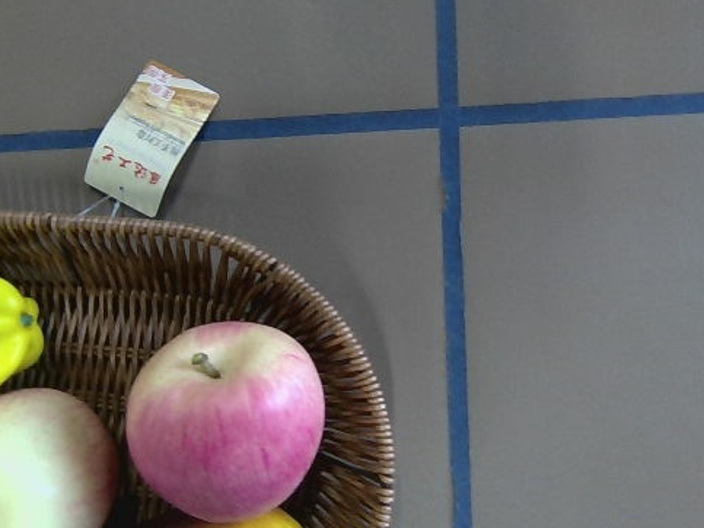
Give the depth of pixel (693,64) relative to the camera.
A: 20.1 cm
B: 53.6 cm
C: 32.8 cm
C
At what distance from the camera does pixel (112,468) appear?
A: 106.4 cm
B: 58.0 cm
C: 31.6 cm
C
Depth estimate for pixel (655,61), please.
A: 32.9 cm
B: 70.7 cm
A
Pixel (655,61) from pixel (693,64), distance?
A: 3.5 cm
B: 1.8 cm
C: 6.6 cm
B
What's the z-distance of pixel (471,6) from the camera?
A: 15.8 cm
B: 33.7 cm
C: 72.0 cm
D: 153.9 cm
B
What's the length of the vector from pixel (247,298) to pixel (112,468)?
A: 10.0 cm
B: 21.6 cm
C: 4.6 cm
A
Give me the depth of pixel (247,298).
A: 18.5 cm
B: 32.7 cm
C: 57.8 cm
B
